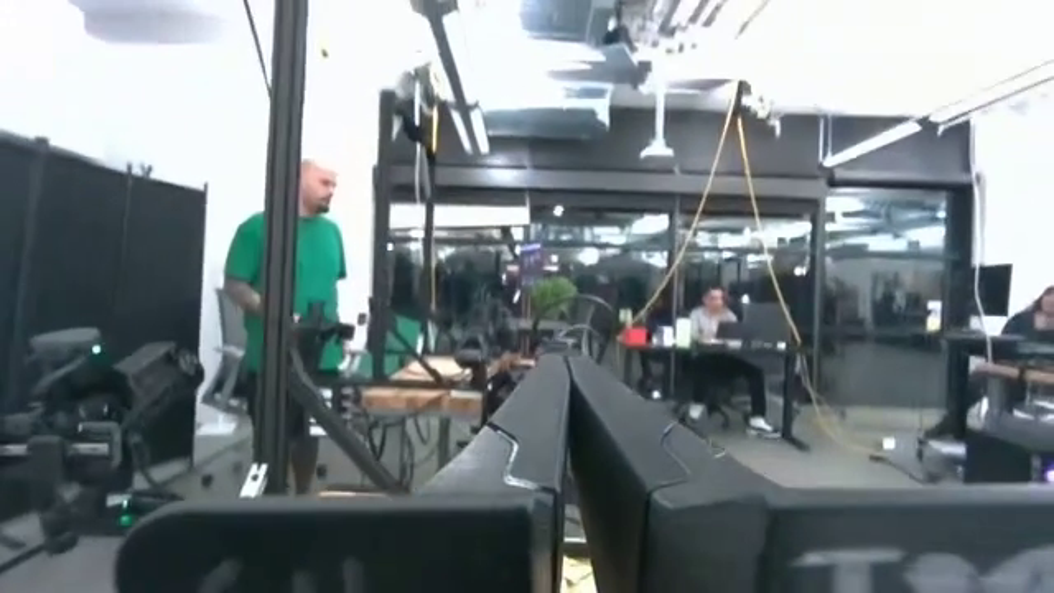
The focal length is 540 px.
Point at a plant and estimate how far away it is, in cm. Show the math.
Pixel: (554, 290)
Edge pixels: (542, 314), (561, 277)
Size in the image = sqrt((561 - 542)^2 + (314 - 277)^2) = 42 px
Physical size ≈ 20.9 cm
Depth = focal length * physical size / size in the image = 540 * 20.9 / 42 = 268.7 cm
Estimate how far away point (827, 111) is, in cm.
448.2
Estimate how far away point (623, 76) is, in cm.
358.2
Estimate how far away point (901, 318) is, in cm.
444.0
